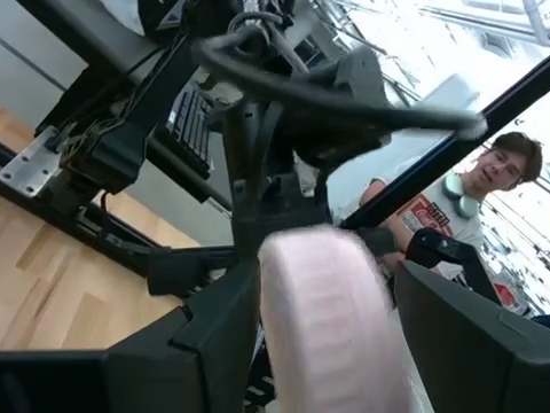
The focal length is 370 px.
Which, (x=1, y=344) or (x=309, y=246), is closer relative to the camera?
(x=309, y=246)

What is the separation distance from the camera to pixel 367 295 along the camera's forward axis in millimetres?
87

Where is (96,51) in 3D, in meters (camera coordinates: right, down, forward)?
(-0.353, -0.309, 0.757)

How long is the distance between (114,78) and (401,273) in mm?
803

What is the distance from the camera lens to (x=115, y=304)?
0.546 metres

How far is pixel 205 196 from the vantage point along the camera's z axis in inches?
36.42

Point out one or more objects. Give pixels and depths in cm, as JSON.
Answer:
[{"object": "pink slide", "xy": [321, 310], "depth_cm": 8.7}]

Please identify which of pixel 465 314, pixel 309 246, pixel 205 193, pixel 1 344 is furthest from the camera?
pixel 205 193

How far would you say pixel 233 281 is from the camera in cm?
8.8

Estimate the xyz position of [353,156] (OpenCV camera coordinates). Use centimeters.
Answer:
(5.2, -3.3, 24.3)

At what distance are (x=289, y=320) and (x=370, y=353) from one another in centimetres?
2.0

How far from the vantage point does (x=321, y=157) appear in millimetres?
250

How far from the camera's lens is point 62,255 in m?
0.536

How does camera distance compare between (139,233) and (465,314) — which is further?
(139,233)

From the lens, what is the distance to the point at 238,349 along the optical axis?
0.080 meters

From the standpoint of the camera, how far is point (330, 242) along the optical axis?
0.314ft

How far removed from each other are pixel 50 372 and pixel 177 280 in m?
0.236
